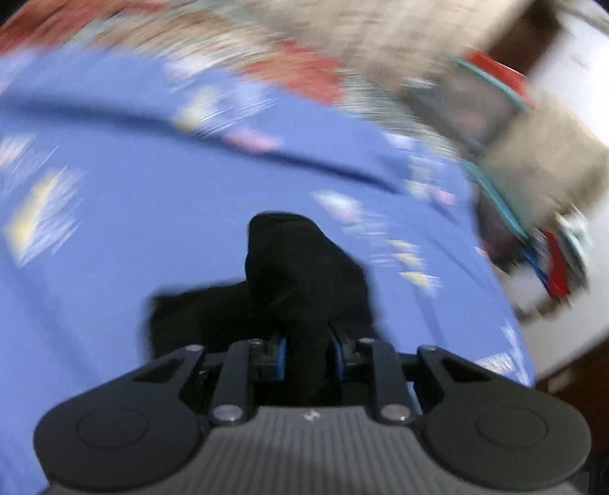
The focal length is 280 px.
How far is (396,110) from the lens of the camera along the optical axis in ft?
2.610

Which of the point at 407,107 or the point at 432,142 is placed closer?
the point at 432,142

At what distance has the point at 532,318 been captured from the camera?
728mm

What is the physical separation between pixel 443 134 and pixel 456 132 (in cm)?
6.0

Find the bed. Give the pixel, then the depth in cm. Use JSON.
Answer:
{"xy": [113, 236], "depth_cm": 25.3}

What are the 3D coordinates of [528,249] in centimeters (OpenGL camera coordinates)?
(65.0, 4.8, -67.1)

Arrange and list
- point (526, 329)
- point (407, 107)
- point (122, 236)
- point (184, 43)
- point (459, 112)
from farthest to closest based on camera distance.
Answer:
point (407, 107) > point (459, 112) > point (526, 329) > point (184, 43) > point (122, 236)

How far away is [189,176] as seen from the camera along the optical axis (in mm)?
368

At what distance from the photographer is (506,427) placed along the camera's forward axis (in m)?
0.046

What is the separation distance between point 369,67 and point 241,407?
137.8 cm

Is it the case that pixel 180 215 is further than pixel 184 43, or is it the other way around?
pixel 184 43

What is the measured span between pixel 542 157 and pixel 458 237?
1.343ft

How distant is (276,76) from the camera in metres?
0.511

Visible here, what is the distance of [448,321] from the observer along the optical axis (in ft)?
1.467

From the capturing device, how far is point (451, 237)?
64.8 centimetres

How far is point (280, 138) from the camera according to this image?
1.599 ft

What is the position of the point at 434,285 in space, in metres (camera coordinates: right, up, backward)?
(0.226, -0.036, -0.488)

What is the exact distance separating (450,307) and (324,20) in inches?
44.41
